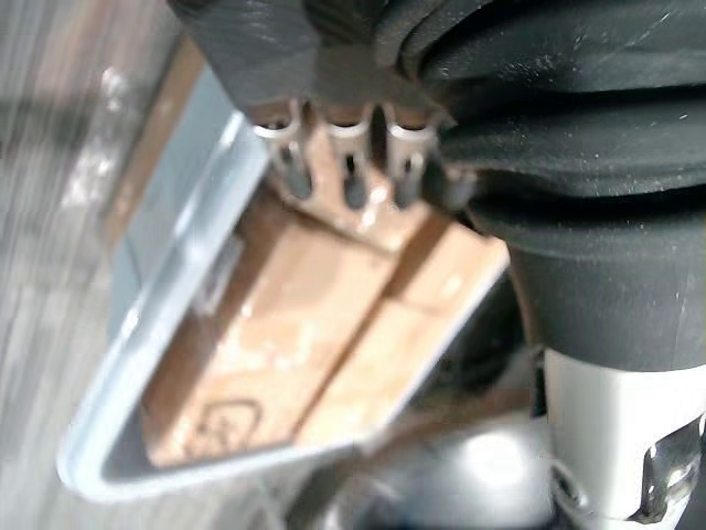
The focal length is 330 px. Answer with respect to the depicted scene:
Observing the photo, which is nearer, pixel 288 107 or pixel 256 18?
pixel 256 18

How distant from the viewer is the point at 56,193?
0.557m

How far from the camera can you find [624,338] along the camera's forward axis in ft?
0.259

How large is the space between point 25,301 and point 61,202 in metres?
0.213

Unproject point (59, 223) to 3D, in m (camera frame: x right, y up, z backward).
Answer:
(-0.528, 0.089, -0.583)

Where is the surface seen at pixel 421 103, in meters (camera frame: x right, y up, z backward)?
(0.015, 0.045, -0.087)

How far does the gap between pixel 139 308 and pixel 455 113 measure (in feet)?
0.780

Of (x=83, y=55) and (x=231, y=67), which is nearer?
(x=231, y=67)

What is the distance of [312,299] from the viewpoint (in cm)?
27.5

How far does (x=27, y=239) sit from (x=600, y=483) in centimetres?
80.3

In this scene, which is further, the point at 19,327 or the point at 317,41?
the point at 19,327

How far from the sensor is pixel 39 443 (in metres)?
0.804

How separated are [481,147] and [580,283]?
0.111ft

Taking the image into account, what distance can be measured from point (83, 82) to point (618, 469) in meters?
0.726

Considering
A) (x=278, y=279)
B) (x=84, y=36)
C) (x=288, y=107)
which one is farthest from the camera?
(x=84, y=36)

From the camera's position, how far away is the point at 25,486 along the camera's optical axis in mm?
849

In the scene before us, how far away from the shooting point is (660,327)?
7.6 cm

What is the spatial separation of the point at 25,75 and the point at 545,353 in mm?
701

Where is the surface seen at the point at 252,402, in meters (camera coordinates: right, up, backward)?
(-0.100, -0.115, -0.303)

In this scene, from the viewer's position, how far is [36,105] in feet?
1.581

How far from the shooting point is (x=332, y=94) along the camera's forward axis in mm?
85

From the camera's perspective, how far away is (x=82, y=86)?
1.648ft

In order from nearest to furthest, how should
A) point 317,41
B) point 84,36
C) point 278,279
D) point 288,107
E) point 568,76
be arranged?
point 568,76 < point 317,41 < point 288,107 < point 278,279 < point 84,36
